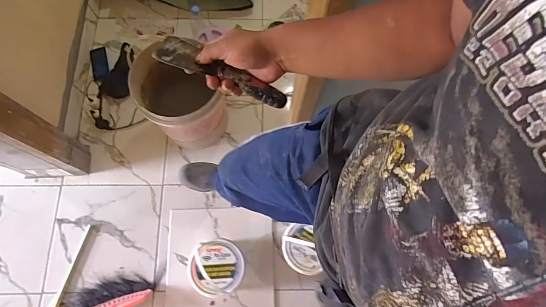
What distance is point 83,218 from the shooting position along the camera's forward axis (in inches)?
53.43

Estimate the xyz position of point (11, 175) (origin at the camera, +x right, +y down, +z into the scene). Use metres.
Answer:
(-1.071, 0.088, 1.391)

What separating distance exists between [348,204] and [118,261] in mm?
1231

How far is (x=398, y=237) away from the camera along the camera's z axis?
0.276m

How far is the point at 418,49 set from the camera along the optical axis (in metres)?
0.380

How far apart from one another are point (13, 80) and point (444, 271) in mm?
2441

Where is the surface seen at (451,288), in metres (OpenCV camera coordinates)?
(0.123, 0.093, 0.235)

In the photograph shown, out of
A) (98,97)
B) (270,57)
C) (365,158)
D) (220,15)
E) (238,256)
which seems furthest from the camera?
(220,15)

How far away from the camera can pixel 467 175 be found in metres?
0.205

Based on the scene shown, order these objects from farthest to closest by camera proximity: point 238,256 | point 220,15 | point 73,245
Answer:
1. point 220,15
2. point 73,245
3. point 238,256

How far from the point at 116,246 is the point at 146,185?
259 millimetres

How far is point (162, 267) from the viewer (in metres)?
1.302

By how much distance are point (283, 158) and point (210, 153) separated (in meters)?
0.873

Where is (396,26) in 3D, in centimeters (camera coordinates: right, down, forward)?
(13.9, -14.3, 38.2)

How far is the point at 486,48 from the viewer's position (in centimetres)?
19.0

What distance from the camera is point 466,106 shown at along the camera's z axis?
7.93 inches

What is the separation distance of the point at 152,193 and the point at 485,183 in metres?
1.354

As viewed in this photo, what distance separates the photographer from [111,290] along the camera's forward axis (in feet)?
4.092

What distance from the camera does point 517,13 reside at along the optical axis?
0.171 meters

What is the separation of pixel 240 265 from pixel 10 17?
1.845 metres

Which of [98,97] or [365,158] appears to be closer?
[365,158]

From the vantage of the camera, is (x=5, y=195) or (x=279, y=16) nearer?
(x=5, y=195)
